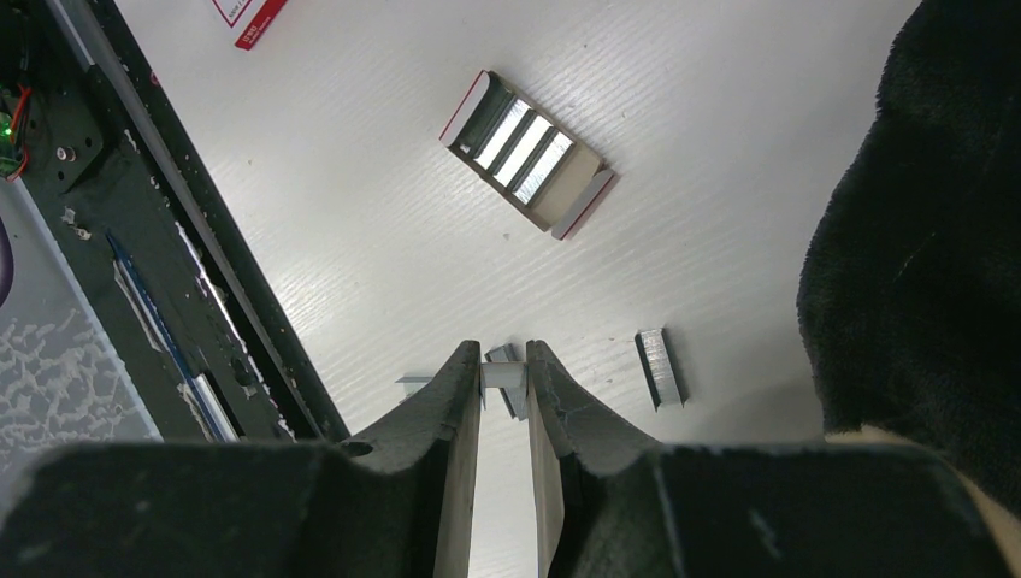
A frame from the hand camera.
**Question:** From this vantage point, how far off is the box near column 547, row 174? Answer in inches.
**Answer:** Roughly 9.3 inches.

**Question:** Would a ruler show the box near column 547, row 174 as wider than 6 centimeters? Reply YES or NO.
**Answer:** NO.

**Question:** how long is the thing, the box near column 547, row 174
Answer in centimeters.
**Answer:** Roughly 7.7 centimeters.

